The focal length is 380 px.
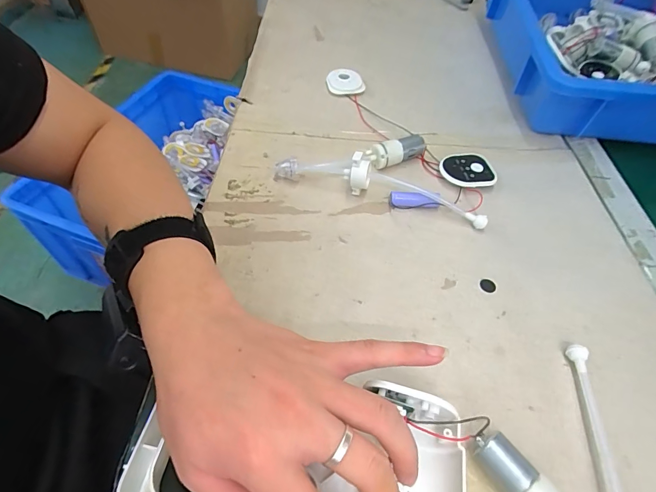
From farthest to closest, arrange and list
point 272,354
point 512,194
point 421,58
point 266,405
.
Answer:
point 421,58, point 512,194, point 272,354, point 266,405

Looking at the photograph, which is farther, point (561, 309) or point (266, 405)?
point (561, 309)

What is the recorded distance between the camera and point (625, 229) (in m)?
0.374

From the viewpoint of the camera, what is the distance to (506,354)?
28.7 cm

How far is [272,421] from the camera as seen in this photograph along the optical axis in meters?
0.168

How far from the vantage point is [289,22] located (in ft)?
2.251

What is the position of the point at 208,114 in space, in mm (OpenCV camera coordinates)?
(-331, -367, 1066)

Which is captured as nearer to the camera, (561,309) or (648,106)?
(561,309)

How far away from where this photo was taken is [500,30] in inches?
26.07

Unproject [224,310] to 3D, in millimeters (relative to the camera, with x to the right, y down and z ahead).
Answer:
(-58, 37, 215)

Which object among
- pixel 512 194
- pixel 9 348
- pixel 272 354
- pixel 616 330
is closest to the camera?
pixel 272 354

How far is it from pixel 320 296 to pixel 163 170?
6.38 inches

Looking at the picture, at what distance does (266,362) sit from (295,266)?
145mm

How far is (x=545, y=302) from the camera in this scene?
1.046 ft

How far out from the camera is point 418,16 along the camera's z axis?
71.4 cm

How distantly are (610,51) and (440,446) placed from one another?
533 mm

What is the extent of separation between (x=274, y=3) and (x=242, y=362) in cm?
73.5

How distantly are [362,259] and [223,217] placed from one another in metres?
0.136

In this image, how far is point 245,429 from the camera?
0.166 metres

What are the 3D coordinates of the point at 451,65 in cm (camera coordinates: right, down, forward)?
(22.3, -32.7, 68.1)

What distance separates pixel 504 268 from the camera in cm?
33.5

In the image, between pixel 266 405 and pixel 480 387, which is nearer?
pixel 266 405

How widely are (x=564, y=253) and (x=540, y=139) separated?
0.603 ft
